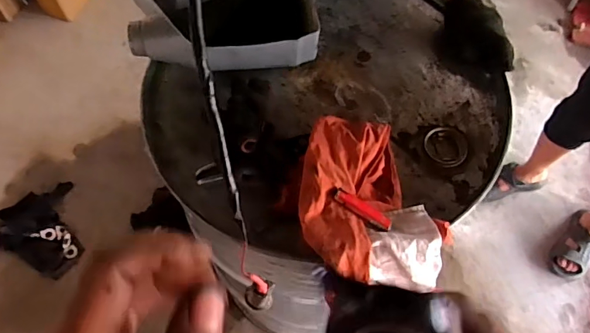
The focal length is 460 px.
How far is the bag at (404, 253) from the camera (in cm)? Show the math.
Opposite edges: (420, 204), (420, 292)
Physical size ≈ 11.5 cm
Size in the image = 292 - 204 = 88 px
Depth = focal length * physical size / size in the image = 460 * 11.5 / 88 = 60.1 cm
